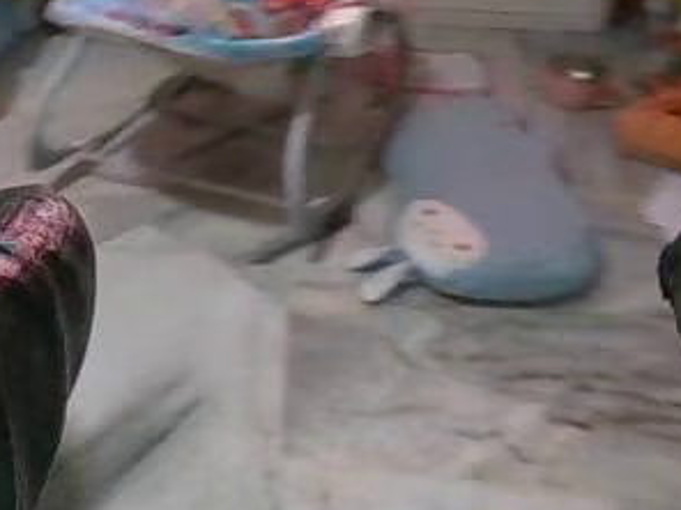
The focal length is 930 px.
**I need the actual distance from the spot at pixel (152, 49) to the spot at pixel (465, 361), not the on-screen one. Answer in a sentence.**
Taking depth into account, the spot at pixel (152, 49) and the spot at pixel (465, 361) are 55.5 cm apart.

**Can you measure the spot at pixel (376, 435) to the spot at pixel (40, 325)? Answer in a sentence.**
The straight-line distance between the spot at pixel (376, 435) and the spot at pixel (40, 325) is 104.9 cm.

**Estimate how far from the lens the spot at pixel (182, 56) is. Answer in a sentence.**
As far as I can tell, the spot at pixel (182, 56) is 111.7 cm from the camera.

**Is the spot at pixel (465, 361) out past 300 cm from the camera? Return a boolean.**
false

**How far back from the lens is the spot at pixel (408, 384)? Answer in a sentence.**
The picture puts the spot at pixel (408, 384) at a depth of 117.4 cm.

